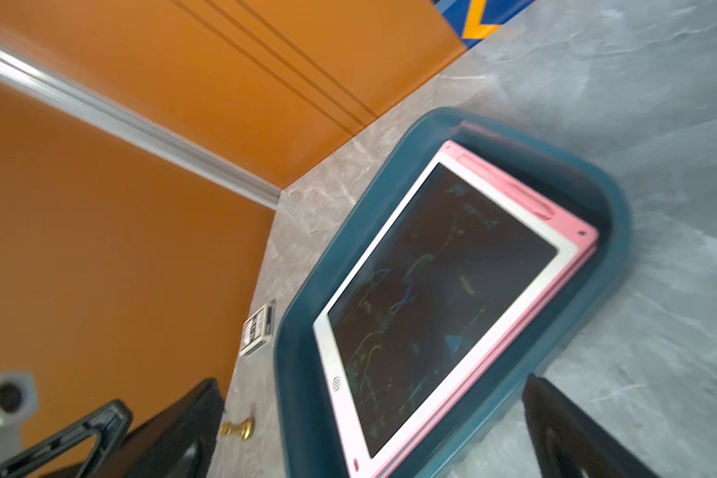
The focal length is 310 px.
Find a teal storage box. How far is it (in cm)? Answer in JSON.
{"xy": [320, 446], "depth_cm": 32.7}
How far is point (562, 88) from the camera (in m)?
0.31
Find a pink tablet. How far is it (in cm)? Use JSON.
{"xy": [476, 249], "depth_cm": 27.6}
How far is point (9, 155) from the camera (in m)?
0.55
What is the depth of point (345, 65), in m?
0.53
